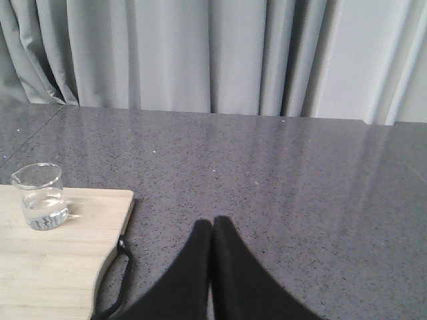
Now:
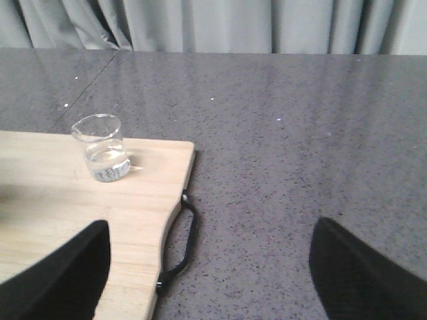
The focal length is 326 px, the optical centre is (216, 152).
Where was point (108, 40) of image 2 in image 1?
[54, 95]
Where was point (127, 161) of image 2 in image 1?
[66, 209]
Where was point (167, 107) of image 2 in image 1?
[110, 158]
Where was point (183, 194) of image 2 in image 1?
[120, 239]
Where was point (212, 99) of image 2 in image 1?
[154, 151]
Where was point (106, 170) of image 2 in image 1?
[43, 218]
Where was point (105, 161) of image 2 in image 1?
[42, 209]
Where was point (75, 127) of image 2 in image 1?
[15, 175]
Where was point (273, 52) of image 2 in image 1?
[211, 112]
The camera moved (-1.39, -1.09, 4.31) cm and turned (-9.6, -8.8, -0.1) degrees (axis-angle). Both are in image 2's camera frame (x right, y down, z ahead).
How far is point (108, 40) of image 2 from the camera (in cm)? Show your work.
Same point in image 1: (54, 95)
Lens distortion: small
With the camera's turn undone = (54, 95) rotated by (9.6, 8.8, 0.1) degrees = (107, 42)
Shift in y = 42 - 40 = 2 px, too small to triangulate
Depth by eye ≈ 68.7 cm
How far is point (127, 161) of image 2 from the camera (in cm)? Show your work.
Same point in image 1: (66, 209)
Lens distortion: small
With the camera's turn undone = (66, 209) rotated by (9.6, 8.8, 0.1) degrees = (125, 152)
Shift in y = 152 - 161 = -9 px, too small to triangulate
Depth by eye ≈ 36.5 cm
